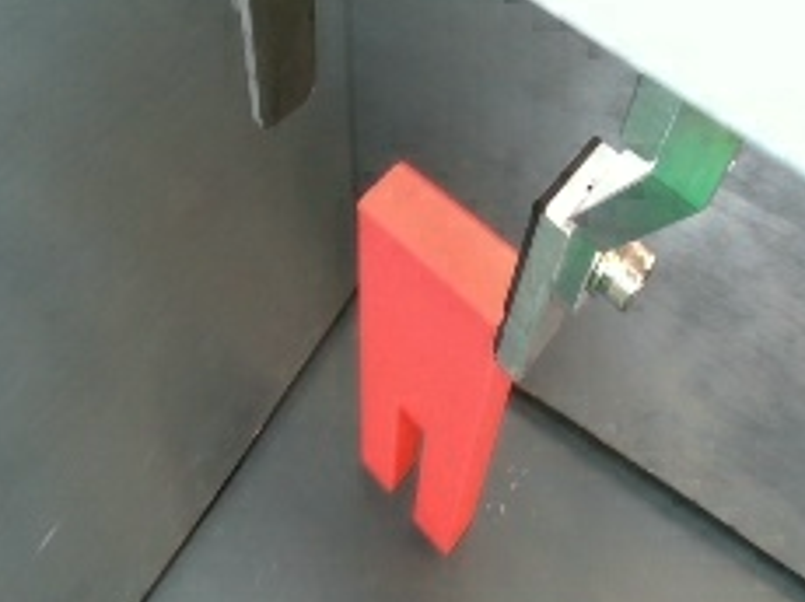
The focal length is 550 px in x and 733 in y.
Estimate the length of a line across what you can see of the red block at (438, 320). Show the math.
Actual size ~ 15.5 cm
Edges: (436, 186), (442, 550)
Size in pixels = sqrt((442 - 436)**2 + (550 - 186)**2) = 364 px
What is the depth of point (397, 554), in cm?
29.0
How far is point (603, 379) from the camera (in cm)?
30.5
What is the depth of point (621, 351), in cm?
30.1
